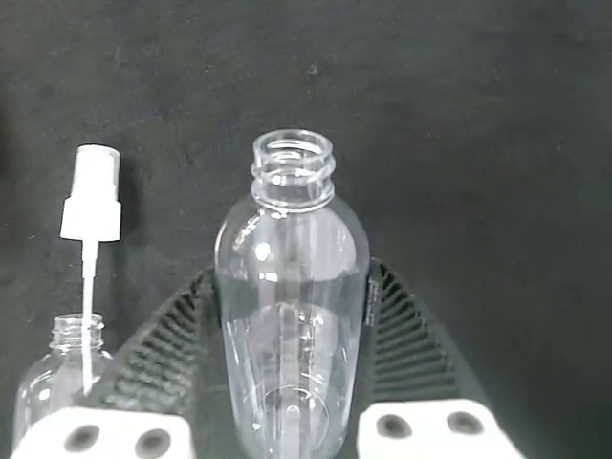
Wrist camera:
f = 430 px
Operator: From this vantage point, how far off is the spot at (80, 248)?
Robot: 8.1 inches
Operator: Checking: how far is the spot at (592, 135) from the spot at (523, 163)?
Robot: 1.3 inches
Operator: Range to the spot at (592, 135)?
Robot: 7.7 inches
Operator: So how far away from us is the spot at (319, 127) in this picture?
Robot: 8.0 inches
Operator: Give the depth of the spot at (523, 163) relative to the camera.
Robot: 7.7 inches
